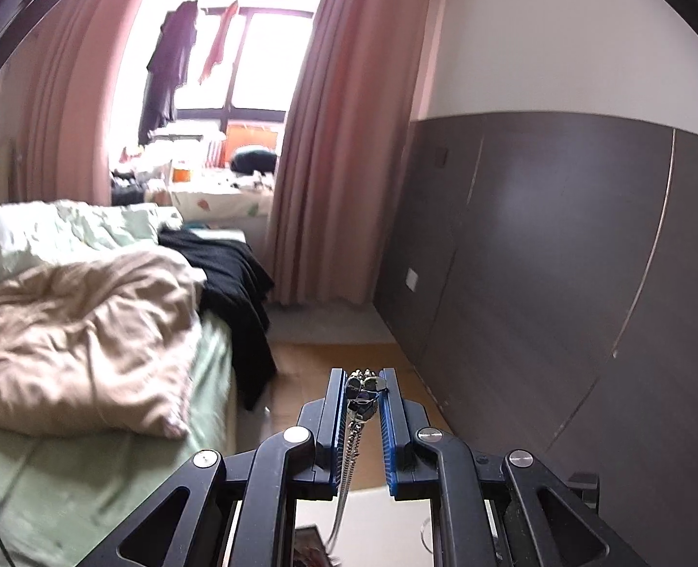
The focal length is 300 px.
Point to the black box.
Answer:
[310,562]

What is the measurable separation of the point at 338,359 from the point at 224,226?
37.66 inches

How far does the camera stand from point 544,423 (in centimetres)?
62.4

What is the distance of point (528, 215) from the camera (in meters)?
0.767

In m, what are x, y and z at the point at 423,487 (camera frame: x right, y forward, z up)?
(0.019, 0.064, -0.054)

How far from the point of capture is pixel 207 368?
0.578 meters

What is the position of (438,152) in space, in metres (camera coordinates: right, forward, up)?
(0.411, 1.253, 0.614)

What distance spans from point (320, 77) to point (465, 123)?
0.729 meters

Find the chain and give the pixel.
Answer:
(354, 443)

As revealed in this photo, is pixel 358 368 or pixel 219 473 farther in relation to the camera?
pixel 358 368

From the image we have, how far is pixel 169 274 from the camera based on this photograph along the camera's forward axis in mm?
688

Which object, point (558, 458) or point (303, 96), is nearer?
point (558, 458)

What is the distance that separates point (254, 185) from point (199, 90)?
136.1 centimetres

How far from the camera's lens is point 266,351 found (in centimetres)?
109.9

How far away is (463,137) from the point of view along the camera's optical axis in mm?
1072

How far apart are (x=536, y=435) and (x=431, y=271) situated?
0.827m

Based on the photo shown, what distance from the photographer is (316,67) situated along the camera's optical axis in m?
1.188

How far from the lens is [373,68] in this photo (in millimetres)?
1277

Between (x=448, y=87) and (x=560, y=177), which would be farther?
(x=448, y=87)
